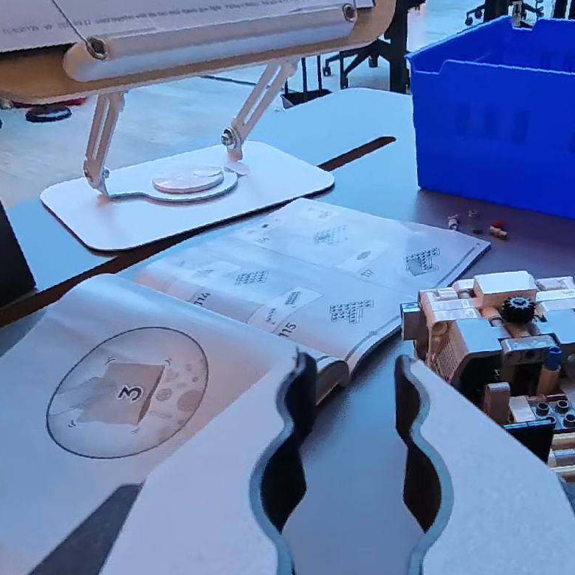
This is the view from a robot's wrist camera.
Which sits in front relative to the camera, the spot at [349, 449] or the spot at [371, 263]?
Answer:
the spot at [349, 449]
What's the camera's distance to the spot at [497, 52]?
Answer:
63.0 cm
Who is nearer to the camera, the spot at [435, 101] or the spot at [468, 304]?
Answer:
the spot at [468, 304]
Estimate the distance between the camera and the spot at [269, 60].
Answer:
47.4 cm
